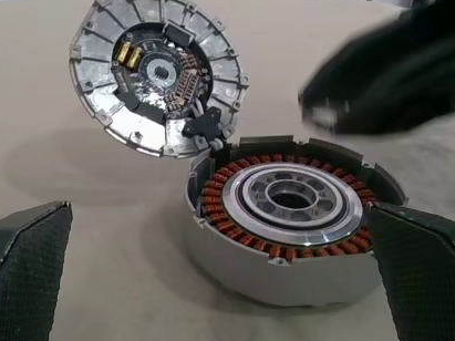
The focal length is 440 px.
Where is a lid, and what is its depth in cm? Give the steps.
Location: (158, 75)
Endpoints: (80, 30), (236, 116)
Apparent span = sqrt((236 - 80)**2 + (116 - 30)**2) = 178 px
True span ~ 8.7 cm
Depth = focal length * true span / apparent span = 440 * 8.7 / 178 = 21.5 cm
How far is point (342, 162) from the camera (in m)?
0.212
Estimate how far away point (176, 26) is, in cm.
22.6
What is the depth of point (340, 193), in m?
0.193
